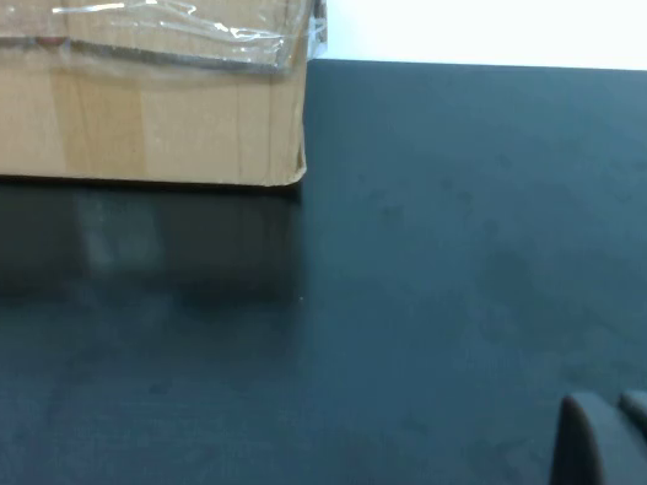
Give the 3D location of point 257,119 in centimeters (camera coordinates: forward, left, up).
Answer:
(42.8, 3.8, 7.1)

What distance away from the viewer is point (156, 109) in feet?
1.394

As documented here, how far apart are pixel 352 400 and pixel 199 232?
143mm

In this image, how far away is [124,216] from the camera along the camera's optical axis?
0.427m

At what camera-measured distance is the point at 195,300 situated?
38.2 cm

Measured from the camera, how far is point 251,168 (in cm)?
45.3

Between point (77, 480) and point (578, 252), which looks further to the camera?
point (578, 252)

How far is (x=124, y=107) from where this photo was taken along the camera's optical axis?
42.4 centimetres

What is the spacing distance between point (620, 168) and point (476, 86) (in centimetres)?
12.7

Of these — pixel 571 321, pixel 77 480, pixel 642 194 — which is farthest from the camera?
pixel 642 194

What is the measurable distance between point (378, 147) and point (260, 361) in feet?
0.661

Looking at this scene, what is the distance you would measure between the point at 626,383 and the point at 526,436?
0.213ft

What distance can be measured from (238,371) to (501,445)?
4.77 inches

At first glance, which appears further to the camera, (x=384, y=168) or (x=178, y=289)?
(x=384, y=168)

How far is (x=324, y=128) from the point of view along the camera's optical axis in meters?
0.512

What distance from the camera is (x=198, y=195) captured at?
1.463 ft

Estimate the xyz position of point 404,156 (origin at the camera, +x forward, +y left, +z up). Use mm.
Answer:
(493, -54, 57)

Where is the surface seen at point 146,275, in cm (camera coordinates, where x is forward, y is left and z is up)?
(39.4, 9.4, -1.8)

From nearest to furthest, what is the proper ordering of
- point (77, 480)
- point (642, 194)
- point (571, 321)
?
point (77, 480) → point (571, 321) → point (642, 194)

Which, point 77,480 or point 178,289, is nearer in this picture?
point 77,480

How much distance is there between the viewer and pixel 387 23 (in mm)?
619

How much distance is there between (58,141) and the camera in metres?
0.442

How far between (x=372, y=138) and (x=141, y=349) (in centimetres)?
23.0
